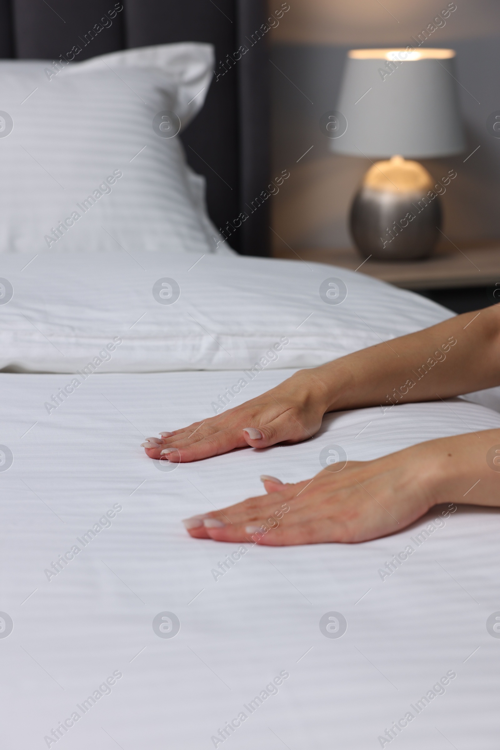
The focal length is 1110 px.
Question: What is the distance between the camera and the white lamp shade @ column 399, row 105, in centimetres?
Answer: approximately 198.4 centimetres

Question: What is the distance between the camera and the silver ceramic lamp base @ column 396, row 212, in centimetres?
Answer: approximately 203.5 centimetres

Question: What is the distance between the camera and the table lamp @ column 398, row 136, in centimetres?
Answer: approximately 199.4 centimetres

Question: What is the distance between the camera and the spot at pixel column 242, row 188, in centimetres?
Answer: approximately 203.0 centimetres

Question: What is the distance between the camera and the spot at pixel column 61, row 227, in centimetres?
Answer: approximately 154.3 centimetres

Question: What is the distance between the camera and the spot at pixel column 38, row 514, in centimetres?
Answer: approximately 102.9 centimetres

